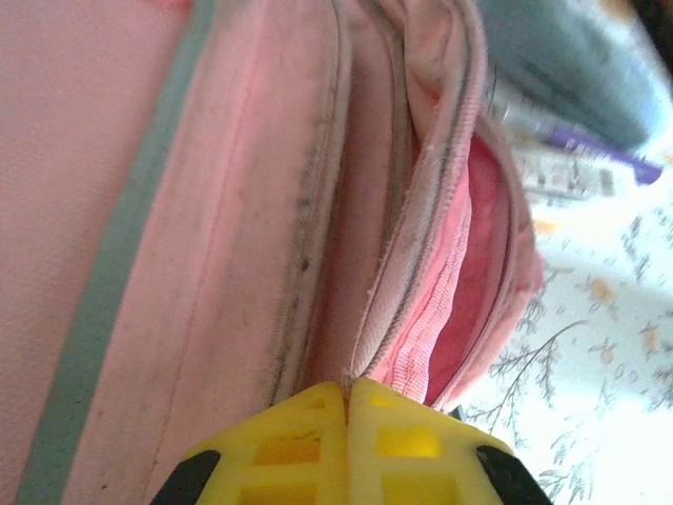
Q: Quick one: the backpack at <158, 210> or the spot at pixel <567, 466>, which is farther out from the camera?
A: the spot at pixel <567, 466>
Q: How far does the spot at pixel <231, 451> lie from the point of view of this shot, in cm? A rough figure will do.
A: 6 cm
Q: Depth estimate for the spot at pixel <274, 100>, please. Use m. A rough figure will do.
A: 0.21 m
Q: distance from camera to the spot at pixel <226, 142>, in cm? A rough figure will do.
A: 20 cm
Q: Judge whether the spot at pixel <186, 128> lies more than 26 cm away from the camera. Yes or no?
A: no
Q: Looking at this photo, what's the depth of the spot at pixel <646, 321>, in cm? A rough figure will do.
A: 27 cm
